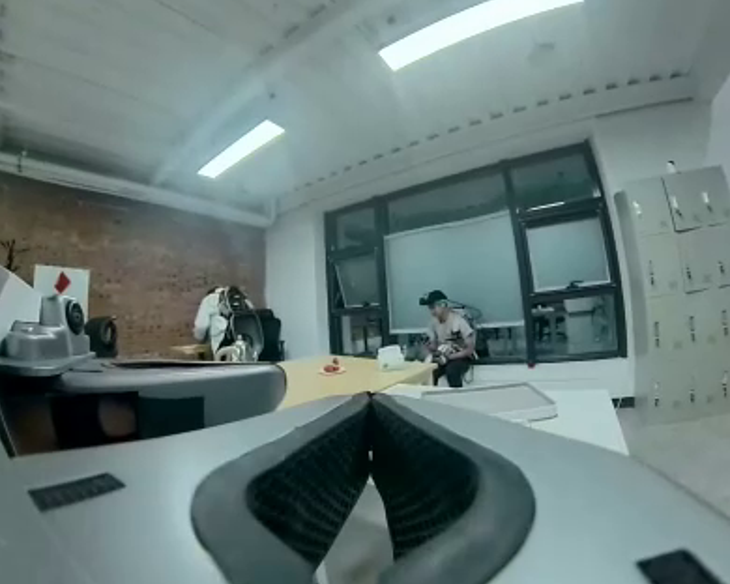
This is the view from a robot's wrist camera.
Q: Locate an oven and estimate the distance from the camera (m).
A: I don't see an oven.
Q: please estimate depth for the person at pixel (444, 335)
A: 2.7m
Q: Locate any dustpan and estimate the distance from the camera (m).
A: I'd need a view that shows the dustpan, and this one doesn't.
